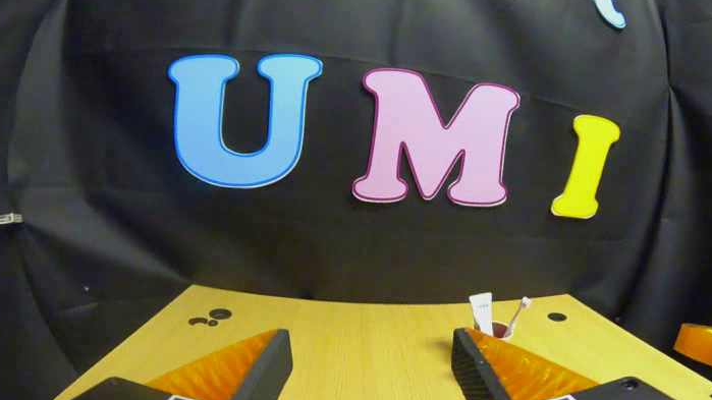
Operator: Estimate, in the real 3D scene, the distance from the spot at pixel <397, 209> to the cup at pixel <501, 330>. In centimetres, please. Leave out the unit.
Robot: 38.2
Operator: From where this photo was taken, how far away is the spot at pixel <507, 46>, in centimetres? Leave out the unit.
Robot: 60.5
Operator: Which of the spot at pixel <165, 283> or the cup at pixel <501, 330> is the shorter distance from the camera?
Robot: cup at pixel <501, 330>
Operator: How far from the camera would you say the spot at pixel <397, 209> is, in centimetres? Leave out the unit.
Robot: 68.9
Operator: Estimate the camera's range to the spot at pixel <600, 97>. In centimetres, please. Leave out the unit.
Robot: 63.4
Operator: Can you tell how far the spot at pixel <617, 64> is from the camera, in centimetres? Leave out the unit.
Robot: 60.9
